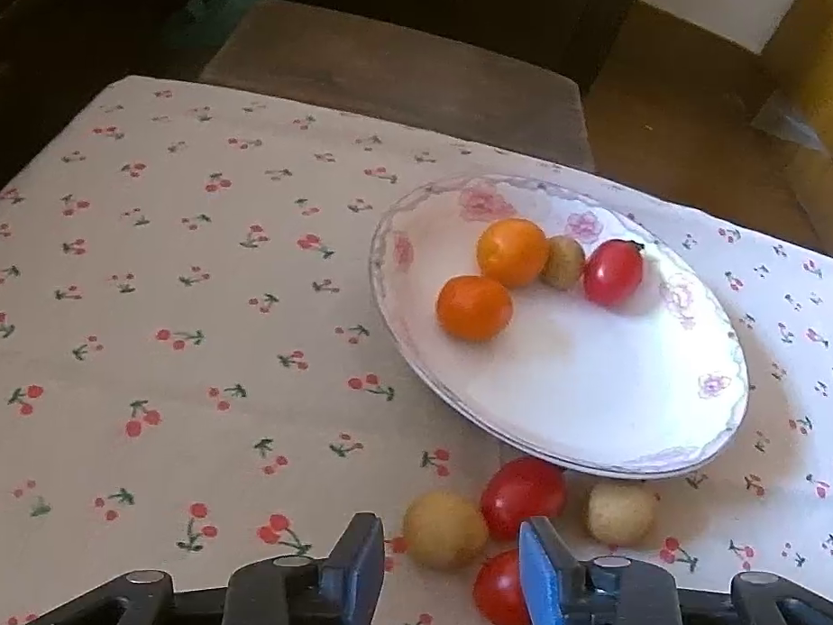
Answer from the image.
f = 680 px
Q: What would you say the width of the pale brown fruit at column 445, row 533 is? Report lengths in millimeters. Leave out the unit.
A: 29
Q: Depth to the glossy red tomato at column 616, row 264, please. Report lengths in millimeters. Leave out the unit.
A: 337
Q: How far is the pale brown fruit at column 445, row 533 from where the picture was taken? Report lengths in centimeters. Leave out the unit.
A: 22.5
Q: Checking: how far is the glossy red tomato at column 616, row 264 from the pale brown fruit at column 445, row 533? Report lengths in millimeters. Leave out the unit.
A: 180
